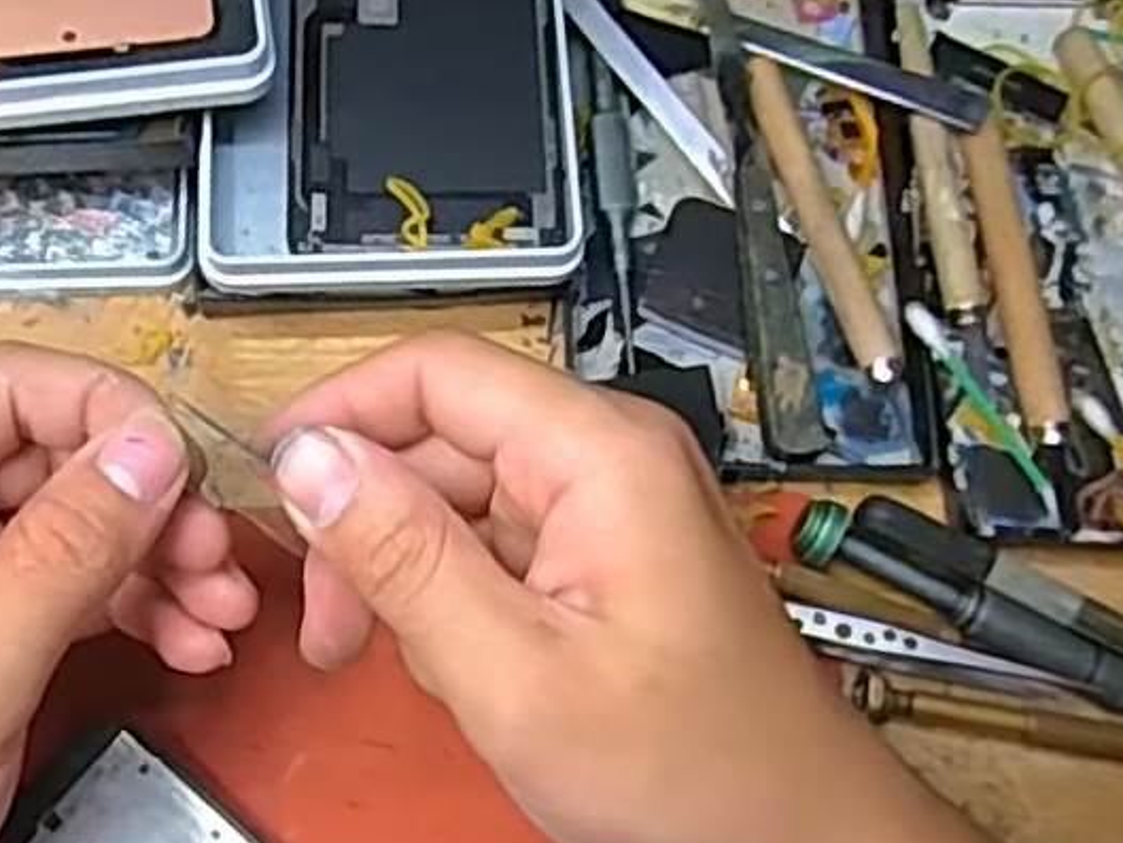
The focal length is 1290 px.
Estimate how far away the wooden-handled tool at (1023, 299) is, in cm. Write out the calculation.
Edge pixels: (977, 132), (1053, 442)
Real size across the line of sight ≈ 9.1 cm
Size in pixels = √((1053 - 977)² + (442 - 132)²) = 319 px
Depth = focal length · real size / size in pixels = 1290 · 9.1 / 319 = 36.8 cm
